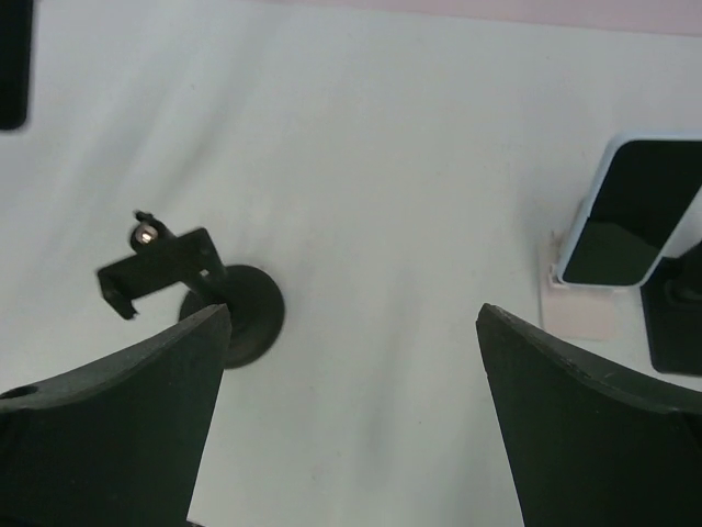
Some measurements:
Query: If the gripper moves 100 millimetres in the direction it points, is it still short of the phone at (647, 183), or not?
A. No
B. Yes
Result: B. Yes
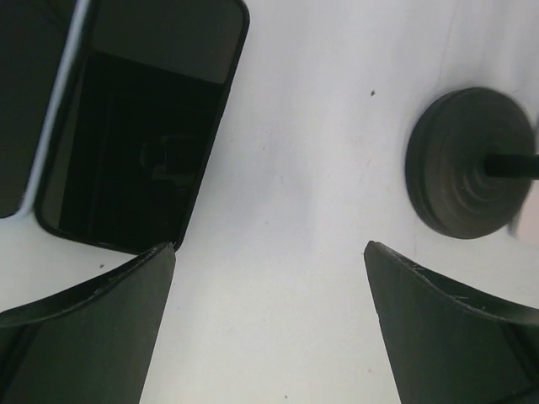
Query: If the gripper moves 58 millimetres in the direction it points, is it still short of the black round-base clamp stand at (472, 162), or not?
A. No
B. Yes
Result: B. Yes
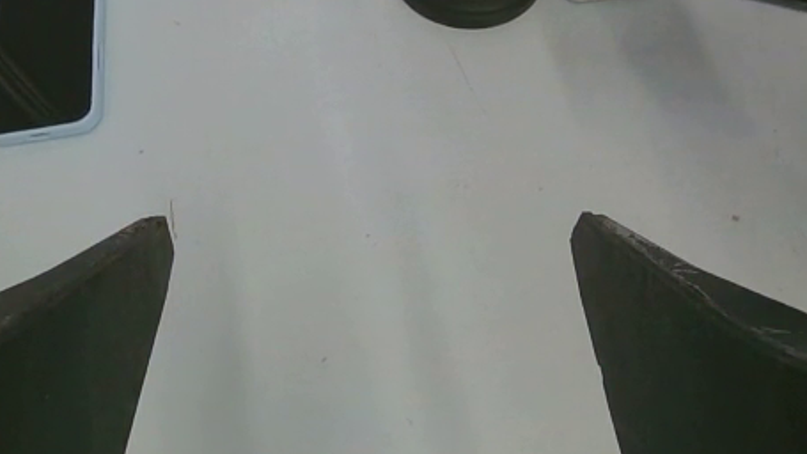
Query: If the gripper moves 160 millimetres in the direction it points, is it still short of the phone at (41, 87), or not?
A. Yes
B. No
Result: A. Yes
